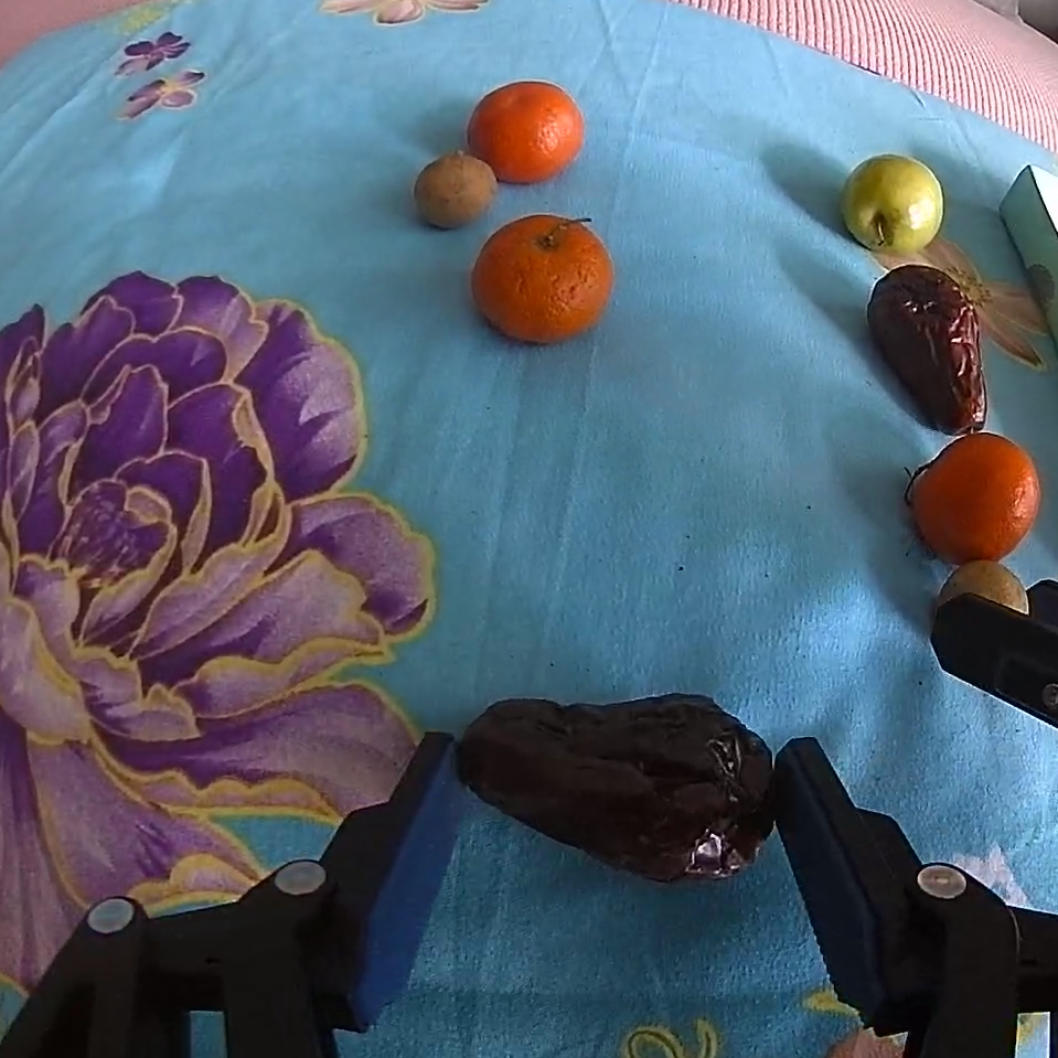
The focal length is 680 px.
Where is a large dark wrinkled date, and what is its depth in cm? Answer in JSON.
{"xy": [659, 790], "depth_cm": 10.3}
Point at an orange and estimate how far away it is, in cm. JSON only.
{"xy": [543, 277], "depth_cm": 15.4}
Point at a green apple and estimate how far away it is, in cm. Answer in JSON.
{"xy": [891, 202], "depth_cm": 20.1}
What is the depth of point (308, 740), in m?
0.122
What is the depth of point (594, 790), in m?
0.104
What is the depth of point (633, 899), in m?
0.121
